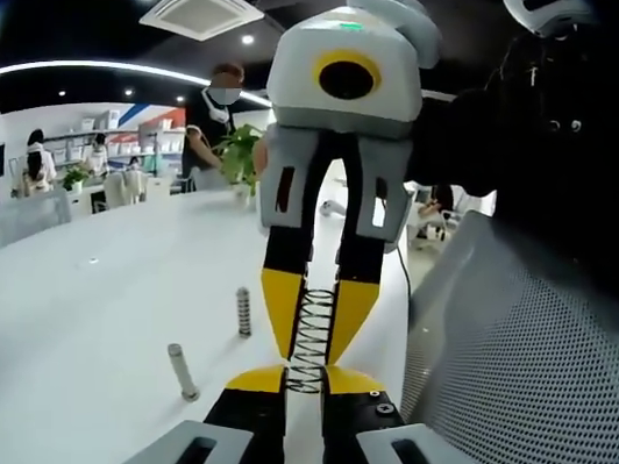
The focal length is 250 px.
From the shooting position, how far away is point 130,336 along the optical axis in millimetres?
210

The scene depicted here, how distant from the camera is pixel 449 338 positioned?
218 millimetres

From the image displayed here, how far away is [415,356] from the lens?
0.250 metres

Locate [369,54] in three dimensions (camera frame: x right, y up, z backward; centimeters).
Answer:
(2.4, 7.3, -7.8)

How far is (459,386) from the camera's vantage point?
155 mm

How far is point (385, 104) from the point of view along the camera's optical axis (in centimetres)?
10.3

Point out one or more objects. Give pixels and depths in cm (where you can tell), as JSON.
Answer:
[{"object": "sprung pin", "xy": [244, 309], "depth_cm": 24.0}, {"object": "grey mesh chair", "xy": [525, 359]}, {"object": "spring", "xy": [311, 336]}]

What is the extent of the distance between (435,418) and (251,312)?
246 millimetres

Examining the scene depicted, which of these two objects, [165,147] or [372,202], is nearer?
[372,202]

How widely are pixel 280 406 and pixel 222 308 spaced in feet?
0.819

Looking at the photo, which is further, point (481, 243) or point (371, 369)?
point (481, 243)

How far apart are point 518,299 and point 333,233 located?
54.5cm

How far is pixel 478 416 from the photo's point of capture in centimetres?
10.8

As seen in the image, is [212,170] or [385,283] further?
[212,170]

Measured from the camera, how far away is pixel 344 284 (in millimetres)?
116

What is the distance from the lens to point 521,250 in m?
0.177

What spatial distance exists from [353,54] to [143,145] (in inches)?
172.81

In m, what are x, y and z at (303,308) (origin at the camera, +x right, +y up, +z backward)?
(-0.003, -0.039, -0.121)
